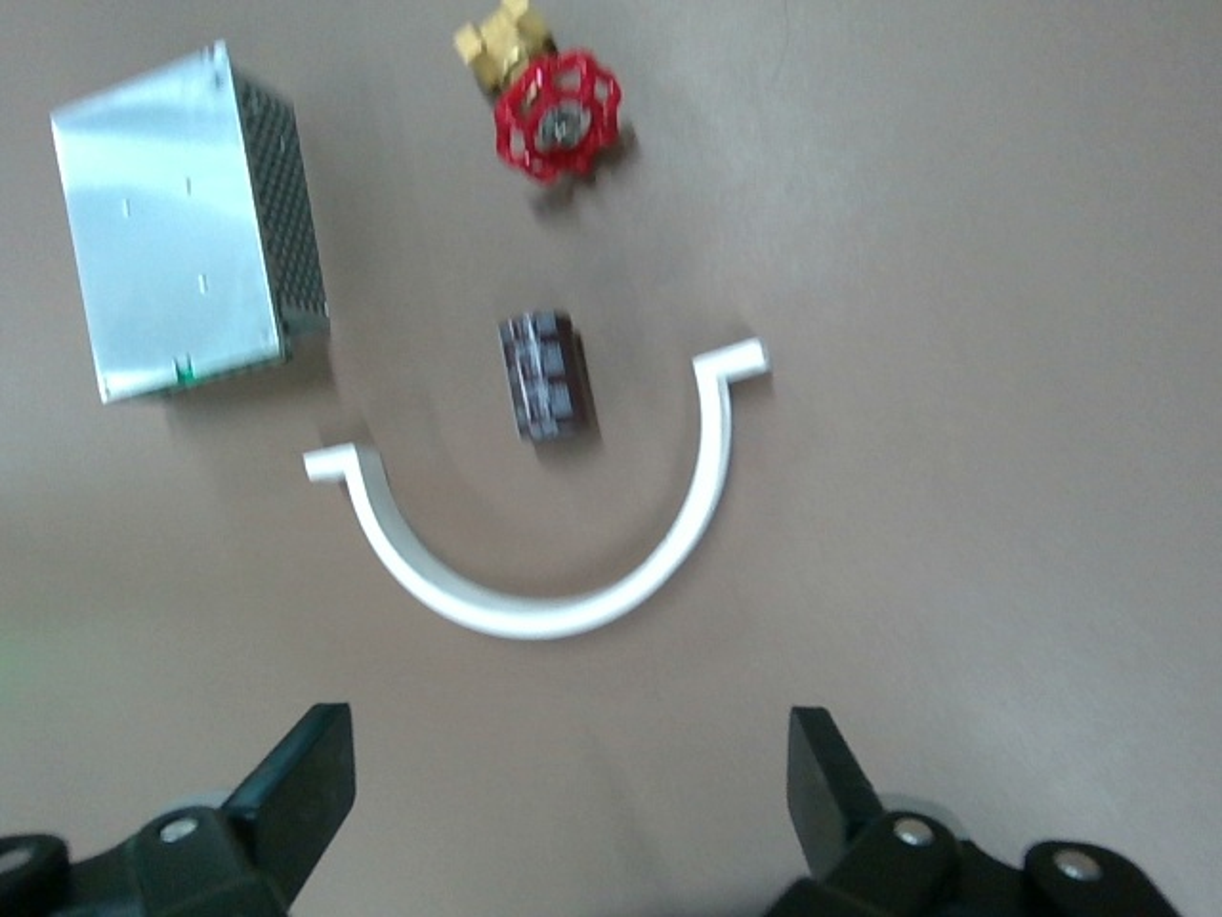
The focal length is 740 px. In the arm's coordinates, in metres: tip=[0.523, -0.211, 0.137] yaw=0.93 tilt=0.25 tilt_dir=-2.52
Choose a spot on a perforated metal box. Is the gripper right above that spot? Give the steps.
Perforated metal box: pixel (180, 161)
Going straight down, the gripper lands at: (673, 612)
Offset right in the image ≈ -0.201 m
Offset up in the image ≈ 0.194 m
Image right, in the arm's axes = (cos(yaw), sin(yaw)) = (cos(0.93), sin(0.93)) = (0.598, 0.802)
Image up, in the arm's axes = (-sin(yaw), cos(yaw)) = (-0.802, 0.598)
Move = offset right × image right + offset up × image up = -0.201 × (0.598, 0.802) + 0.194 × (-0.802, 0.598) = (-0.276, -0.045) m
New position = tip + move = (0.523, -0.211) + (-0.276, -0.045) = (0.247, -0.256) m
Distance to move = √((-0.276)² + (-0.045)²) = 0.280 m
Lined up (within 0.02 m)? 0.280 ≥ 0.02, so no
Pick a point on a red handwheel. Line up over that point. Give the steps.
Red handwheel: pixel (558, 115)
Going straight down, the gripper lands at: (673, 612)
Offset right in the image ≈ -0.033 m
Offset up in the image ≈ 0.190 m
Image right, in the arm's axes = (cos(yaw), sin(yaw)) = (cos(0.93), sin(0.93)) = (0.598, 0.802)
Image up, in the arm's axes = (-sin(yaw), cos(yaw)) = (-0.802, 0.598)
Move = offset right × image right + offset up × image up = -0.033 × (0.598, 0.802) + 0.190 × (-0.802, 0.598) = (-0.172, 0.087) m
New position = tip + move = (0.523, -0.211) + (-0.172, 0.087) = (0.351, -0.124) m
Distance to move = √((-0.172)² + 0.087²) = 0.193 m
Lined up to begin with (within 0.02 m)? 0.193 ≥ 0.02, so no
